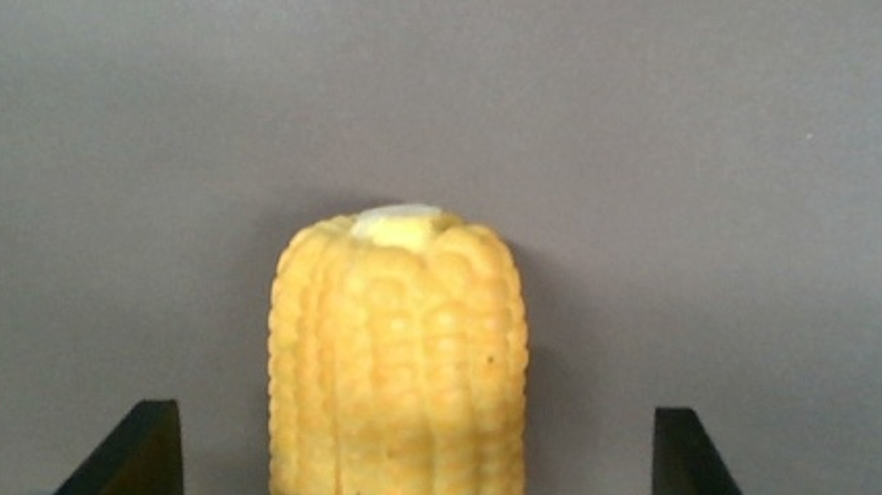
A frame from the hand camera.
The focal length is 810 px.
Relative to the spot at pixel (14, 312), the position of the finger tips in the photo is lower.
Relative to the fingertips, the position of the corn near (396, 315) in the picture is higher.
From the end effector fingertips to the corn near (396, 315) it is 3 centimetres.
